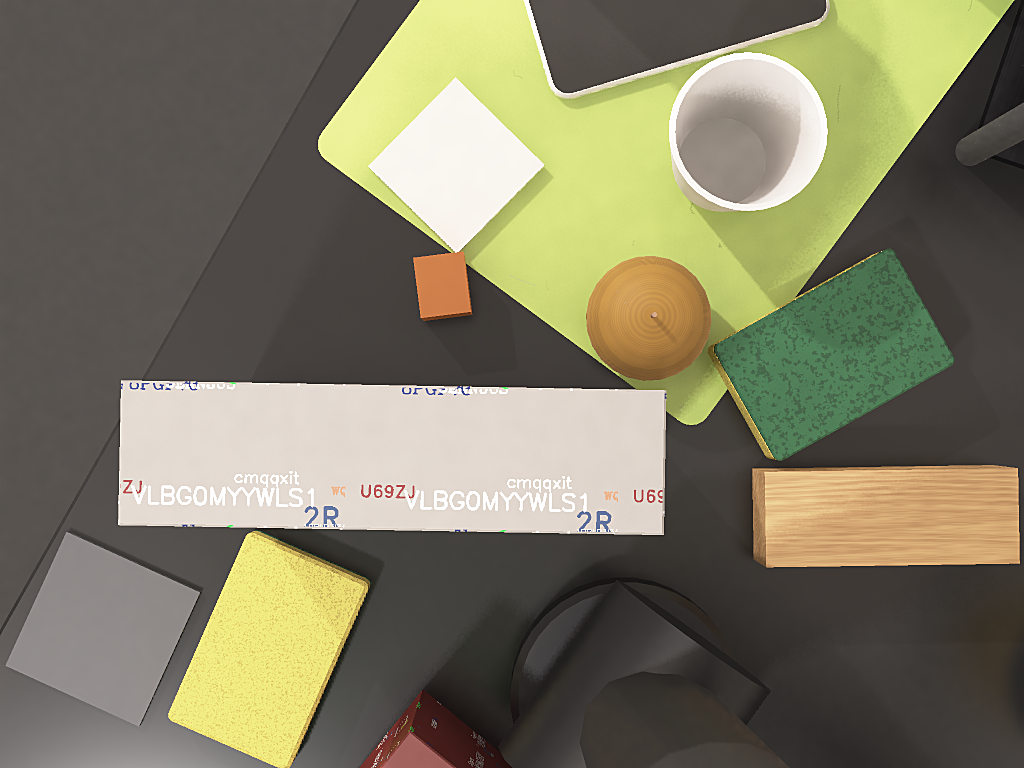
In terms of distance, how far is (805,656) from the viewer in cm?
96.4

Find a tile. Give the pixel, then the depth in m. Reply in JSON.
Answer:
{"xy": [103, 628], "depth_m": 0.959}

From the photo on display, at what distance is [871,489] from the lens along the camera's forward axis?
3.010 ft

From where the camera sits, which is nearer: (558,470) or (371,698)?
(558,470)

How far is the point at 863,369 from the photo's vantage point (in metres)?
0.93

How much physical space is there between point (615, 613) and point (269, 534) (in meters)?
0.21

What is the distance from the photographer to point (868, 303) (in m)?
0.93

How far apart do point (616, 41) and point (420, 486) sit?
0.38 meters

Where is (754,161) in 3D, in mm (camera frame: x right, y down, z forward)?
(128, -118, 961)

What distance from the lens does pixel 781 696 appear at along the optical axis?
964mm

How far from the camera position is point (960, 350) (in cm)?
96.6

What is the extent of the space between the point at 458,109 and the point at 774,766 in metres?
0.41

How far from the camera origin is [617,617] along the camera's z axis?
849mm

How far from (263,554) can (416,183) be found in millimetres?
210

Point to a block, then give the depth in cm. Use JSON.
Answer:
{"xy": [886, 516], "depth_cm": 91.7}

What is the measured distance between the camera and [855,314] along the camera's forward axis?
3.042 ft

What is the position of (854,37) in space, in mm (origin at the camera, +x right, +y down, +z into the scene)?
(182, -184, 966)

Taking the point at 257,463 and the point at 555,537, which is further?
the point at 555,537
